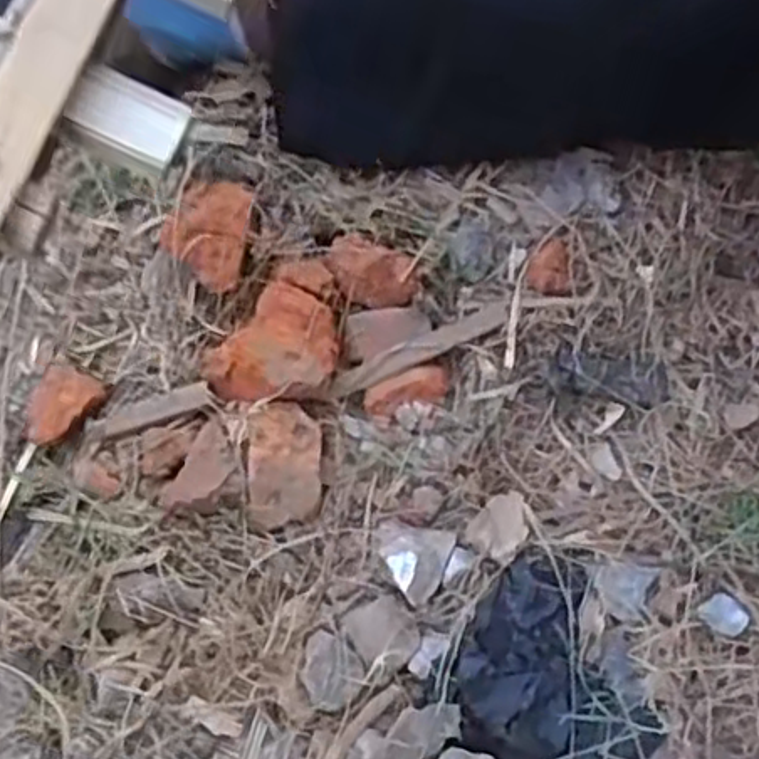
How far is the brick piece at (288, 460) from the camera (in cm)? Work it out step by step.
Opposite edges: (283, 402), (283, 529)
Physical span ≈ 6.2 cm
Span in the image = 529 − 402 = 127 px
Focal length ≈ 950 px
Distance from the camera = focal length × physical span / span in the image = 950 × 6.2 / 127 = 46.4 cm
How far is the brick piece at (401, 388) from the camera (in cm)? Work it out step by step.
Opposite edges: (362, 405), (451, 379)
Physical span ≈ 4.7 cm
Span in the image = √((451 − 362)² + (405 − 379)²) = 93 px
Distance from the camera = focal length × physical span / span in the image = 950 × 4.7 / 93 = 48.0 cm
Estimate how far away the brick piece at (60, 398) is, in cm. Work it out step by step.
Opposite edges: (84, 371), (39, 447)
Physical span ≈ 4.4 cm
Span in the image = √((84 − 39)² + (447 − 371)²) = 88 px
Distance from the camera = focal length × physical span / span in the image = 950 × 4.4 / 88 = 47.5 cm
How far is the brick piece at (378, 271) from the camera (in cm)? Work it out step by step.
Opposite edges: (329, 271), (418, 271)
Physical span ≈ 4.5 cm
Span in the image = 418 − 329 = 89 px
Distance from the camera = focal length × physical span / span in the image = 950 × 4.5 / 89 = 48.0 cm
